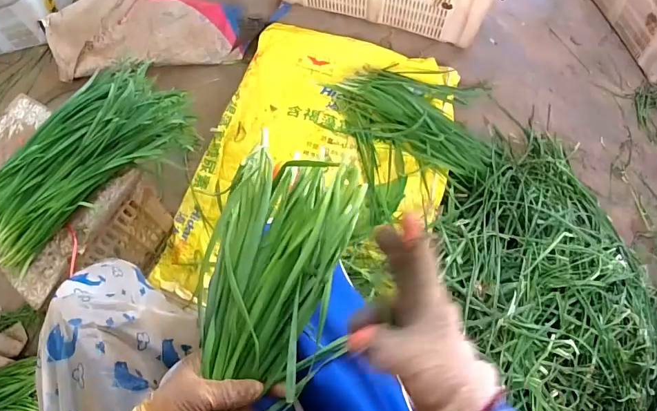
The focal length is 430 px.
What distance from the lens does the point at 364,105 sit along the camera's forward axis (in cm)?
105.2

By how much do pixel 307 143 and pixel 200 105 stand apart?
0.334 m

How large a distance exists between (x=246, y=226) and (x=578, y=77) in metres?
1.371

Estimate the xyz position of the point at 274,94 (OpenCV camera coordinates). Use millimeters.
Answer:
(-128, -287, 1063)

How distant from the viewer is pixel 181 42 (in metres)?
1.094

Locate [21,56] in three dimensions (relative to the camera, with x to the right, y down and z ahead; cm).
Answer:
(-100.3, -58.8, 113.2)

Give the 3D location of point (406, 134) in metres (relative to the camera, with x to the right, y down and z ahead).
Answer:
(0.186, -0.169, 0.975)

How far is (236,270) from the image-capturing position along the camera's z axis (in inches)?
14.27

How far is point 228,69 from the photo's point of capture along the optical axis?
1127 mm

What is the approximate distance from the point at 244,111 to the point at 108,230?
0.491 meters

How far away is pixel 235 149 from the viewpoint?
1.006 meters

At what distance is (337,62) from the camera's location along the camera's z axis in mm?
1114

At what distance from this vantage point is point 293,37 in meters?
1.134

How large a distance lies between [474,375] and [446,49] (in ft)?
3.729

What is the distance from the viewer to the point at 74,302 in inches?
16.35

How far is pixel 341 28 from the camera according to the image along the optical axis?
3.970 ft
